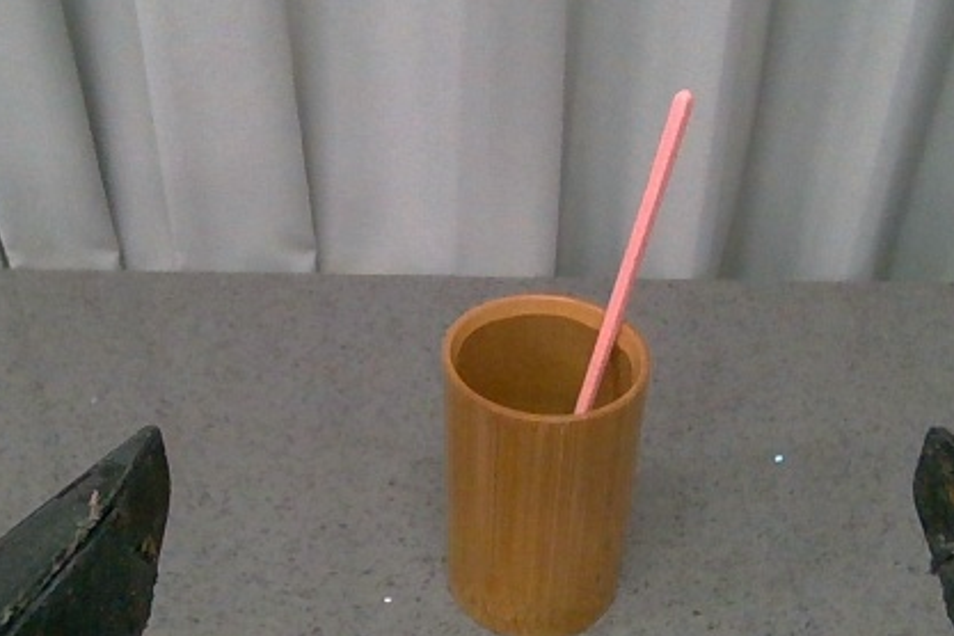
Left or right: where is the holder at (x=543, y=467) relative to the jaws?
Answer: Right
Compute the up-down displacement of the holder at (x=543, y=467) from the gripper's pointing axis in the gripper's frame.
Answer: 17.5 cm down
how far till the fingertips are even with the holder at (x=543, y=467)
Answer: 18.1 cm
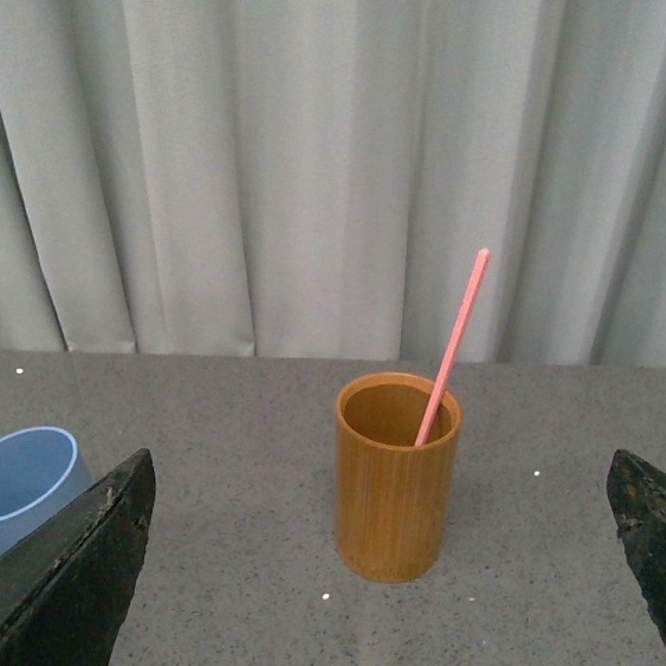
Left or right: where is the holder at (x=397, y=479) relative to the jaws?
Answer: Right
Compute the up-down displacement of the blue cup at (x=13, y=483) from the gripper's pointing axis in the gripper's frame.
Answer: 20.5 cm down
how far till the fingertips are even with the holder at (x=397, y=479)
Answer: 17.8 cm
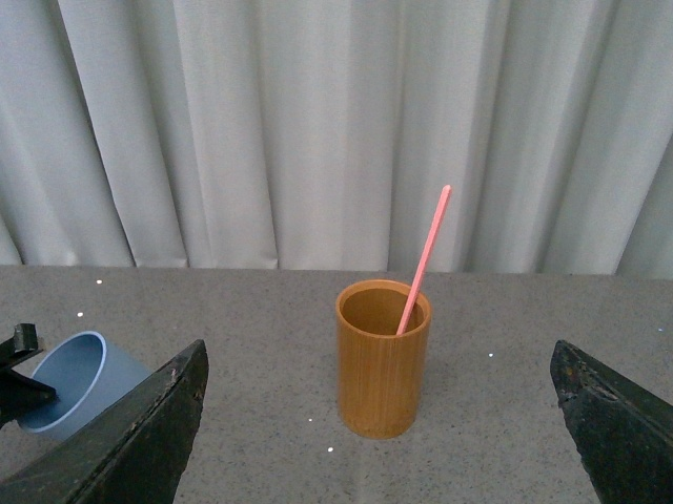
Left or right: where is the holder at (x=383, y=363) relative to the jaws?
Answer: Right
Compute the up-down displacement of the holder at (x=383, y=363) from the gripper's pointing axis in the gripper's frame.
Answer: 17.9 cm down
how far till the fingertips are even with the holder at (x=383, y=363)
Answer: 17.9 cm
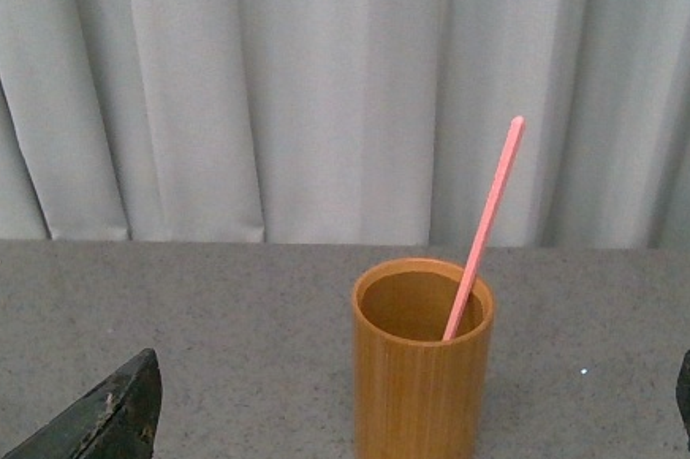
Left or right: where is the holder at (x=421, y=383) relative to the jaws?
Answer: Right
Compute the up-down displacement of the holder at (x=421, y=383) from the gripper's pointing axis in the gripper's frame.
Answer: 18.0 cm down
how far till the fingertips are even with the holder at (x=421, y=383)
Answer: 18.1 cm
